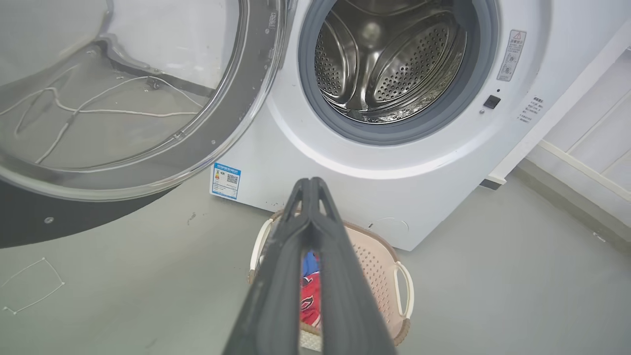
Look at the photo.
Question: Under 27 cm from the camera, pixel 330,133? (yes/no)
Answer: No

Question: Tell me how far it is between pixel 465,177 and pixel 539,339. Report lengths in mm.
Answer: 571 mm

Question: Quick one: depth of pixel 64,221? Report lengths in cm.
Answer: 26 cm

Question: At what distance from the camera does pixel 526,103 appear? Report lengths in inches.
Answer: 17 in

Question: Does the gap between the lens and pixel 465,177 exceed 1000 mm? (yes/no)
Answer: No

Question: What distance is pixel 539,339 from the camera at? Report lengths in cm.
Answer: 65 cm

